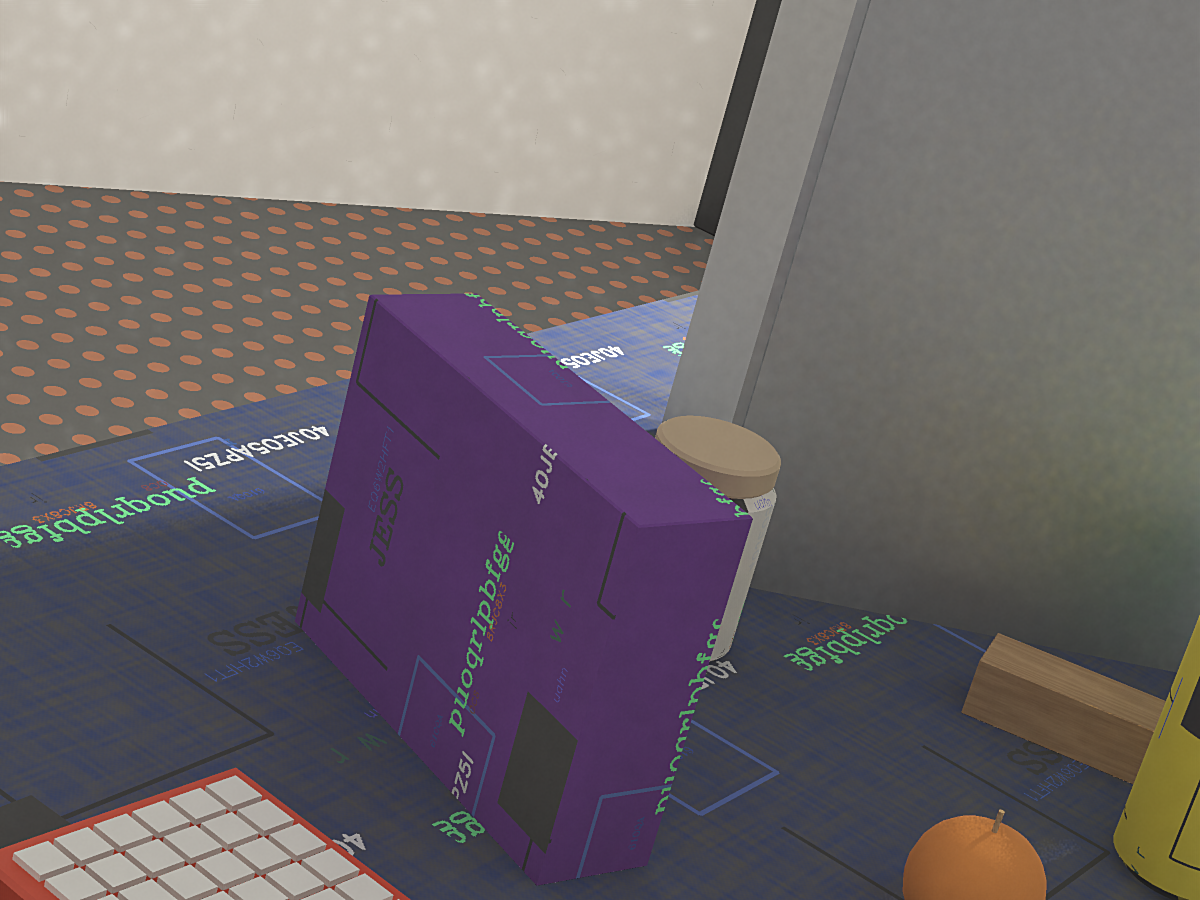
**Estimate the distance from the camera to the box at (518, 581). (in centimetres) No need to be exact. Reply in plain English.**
The estimated depth of the box at (518, 581) from the camera is 104 cm.

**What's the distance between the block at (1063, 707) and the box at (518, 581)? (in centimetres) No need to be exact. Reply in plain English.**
In the real scene, the block at (1063, 707) and the box at (518, 581) are separated by 34 cm, point to point.

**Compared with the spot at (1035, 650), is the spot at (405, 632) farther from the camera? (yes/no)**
No

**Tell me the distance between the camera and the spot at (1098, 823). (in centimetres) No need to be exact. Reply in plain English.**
The spot at (1098, 823) is at a depth of 120 cm.

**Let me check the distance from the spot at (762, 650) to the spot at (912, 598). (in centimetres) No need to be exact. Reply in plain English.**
The direct distance between the spot at (762, 650) and the spot at (912, 598) works out to 11 cm.

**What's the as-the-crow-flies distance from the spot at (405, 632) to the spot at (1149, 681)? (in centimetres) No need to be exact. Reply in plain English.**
A straight line from the spot at (405, 632) to the spot at (1149, 681) would be 46 cm long.

